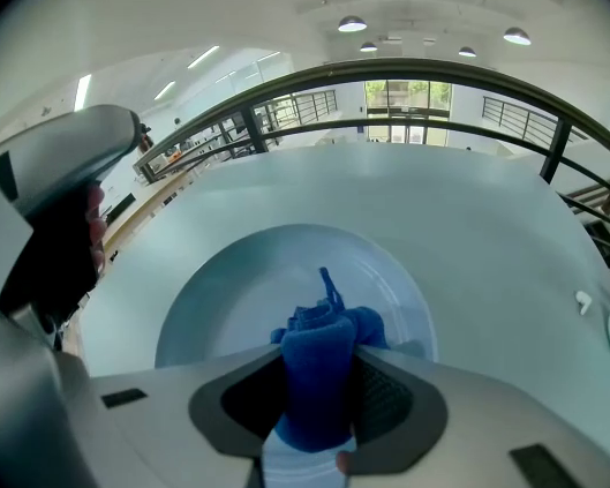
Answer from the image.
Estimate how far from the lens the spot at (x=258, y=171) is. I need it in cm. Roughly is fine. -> 49 cm
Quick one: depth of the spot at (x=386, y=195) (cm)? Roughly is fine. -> 26 cm
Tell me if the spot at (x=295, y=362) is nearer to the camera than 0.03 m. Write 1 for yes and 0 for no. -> 0
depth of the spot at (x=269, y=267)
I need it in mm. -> 205 mm
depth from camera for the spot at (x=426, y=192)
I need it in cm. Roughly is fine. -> 25 cm
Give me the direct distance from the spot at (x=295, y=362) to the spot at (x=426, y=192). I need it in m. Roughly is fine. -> 0.31 m
